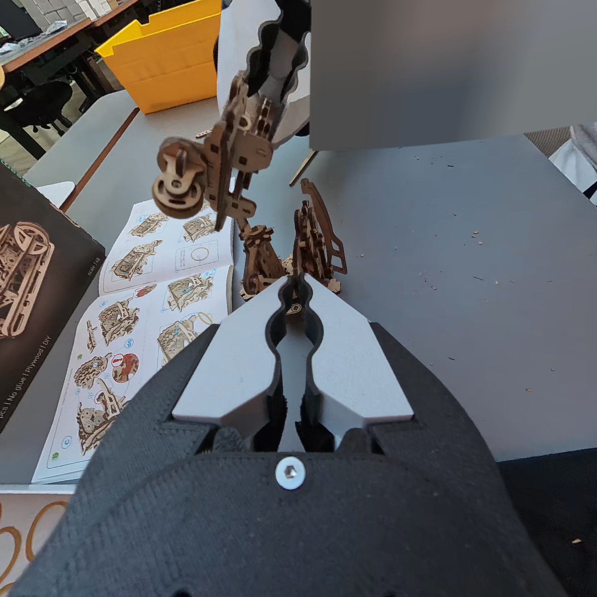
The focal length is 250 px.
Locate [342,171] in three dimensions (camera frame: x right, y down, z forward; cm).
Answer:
(5.0, -14.6, 28.8)

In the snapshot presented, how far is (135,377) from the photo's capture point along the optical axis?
187mm

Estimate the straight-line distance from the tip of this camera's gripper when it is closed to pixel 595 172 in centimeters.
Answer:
28.5

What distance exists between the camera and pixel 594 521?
100mm

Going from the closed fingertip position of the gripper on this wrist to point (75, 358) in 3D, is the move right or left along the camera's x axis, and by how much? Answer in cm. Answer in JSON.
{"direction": "left", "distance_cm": 18.4}

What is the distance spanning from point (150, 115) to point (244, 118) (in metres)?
0.574

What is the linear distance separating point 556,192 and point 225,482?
1.026ft

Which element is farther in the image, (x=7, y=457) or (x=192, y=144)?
(x=7, y=457)

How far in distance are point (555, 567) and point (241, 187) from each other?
0.661 feet

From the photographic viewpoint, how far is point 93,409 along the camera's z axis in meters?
0.182

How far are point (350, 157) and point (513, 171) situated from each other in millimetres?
162

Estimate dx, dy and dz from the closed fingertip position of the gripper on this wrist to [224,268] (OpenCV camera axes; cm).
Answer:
(-6.7, -1.3, 7.6)

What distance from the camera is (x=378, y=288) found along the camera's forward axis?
198mm

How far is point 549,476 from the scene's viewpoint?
0.111 meters

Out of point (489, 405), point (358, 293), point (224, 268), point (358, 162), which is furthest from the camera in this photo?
point (358, 162)

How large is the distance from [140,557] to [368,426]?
0.050 m

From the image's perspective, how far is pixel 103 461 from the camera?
0.056 m

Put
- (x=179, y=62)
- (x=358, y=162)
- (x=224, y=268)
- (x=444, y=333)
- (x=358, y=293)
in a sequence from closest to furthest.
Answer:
(x=444, y=333), (x=358, y=293), (x=224, y=268), (x=358, y=162), (x=179, y=62)

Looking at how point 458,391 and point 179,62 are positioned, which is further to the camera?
point 179,62

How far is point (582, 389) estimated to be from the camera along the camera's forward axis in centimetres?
13.9

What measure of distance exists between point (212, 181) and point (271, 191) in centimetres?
20.1

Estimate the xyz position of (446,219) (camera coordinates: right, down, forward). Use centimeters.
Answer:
(13.1, -7.0, 22.2)

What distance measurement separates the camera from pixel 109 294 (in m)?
0.249

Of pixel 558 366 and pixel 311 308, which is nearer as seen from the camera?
pixel 311 308

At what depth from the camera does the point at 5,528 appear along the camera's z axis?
0.156m

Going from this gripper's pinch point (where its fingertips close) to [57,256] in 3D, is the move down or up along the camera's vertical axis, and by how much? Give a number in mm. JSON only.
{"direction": "up", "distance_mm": 25}

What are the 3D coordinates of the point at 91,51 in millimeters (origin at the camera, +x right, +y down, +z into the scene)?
(-1767, -2110, 2142)
